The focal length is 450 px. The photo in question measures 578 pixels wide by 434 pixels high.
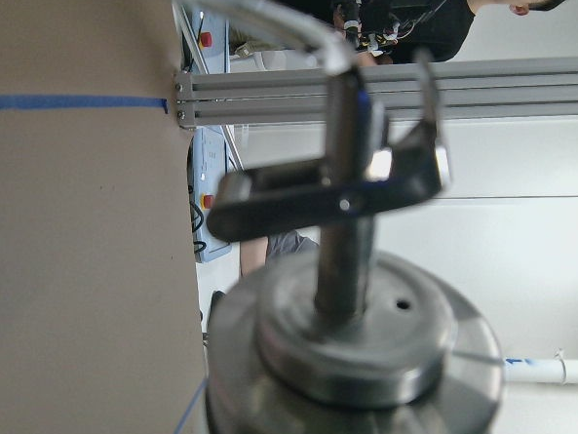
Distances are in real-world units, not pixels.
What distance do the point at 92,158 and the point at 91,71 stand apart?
0.074 metres

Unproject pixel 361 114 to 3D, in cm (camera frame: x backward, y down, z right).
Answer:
(-12.8, -2.9, 2.0)

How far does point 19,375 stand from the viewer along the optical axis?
296 mm

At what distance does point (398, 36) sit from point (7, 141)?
1.124 meters

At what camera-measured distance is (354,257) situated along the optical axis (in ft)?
0.467

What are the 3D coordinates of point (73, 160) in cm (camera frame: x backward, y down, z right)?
(-35.7, -4.5, -17.2)

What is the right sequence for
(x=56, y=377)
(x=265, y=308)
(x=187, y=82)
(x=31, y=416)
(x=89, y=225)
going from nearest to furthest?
(x=265, y=308) < (x=31, y=416) < (x=56, y=377) < (x=89, y=225) < (x=187, y=82)

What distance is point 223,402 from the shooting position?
0.142m

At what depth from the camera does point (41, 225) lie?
0.320 m

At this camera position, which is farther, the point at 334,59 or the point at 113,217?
the point at 113,217

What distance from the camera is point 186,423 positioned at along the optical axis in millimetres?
596

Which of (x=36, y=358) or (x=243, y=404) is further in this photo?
(x=36, y=358)

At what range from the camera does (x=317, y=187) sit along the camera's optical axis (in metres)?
0.131

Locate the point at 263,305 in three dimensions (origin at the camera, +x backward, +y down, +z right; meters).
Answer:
(-0.159, 0.031, -0.009)

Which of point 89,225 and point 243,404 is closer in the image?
point 243,404

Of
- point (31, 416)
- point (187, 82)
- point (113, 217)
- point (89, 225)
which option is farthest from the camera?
point (187, 82)

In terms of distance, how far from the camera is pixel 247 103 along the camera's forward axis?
549mm

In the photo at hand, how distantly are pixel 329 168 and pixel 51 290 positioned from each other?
0.276 m

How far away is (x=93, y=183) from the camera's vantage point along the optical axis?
386 mm

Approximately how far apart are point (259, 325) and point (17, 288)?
22.1cm

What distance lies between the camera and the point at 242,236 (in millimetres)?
135

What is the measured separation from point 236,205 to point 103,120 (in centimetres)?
32.0

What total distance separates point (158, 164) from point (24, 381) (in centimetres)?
28.0
